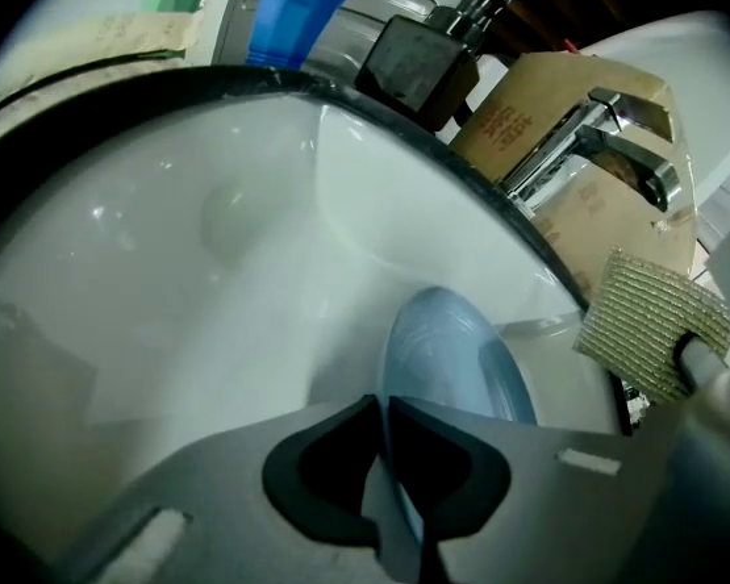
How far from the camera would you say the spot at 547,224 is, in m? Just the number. 0.234
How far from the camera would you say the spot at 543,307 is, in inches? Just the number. 8.2
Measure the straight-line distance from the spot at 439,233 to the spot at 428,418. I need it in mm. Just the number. 153
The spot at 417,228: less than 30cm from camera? yes
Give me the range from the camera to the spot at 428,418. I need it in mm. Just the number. 73
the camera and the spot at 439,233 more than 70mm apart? yes
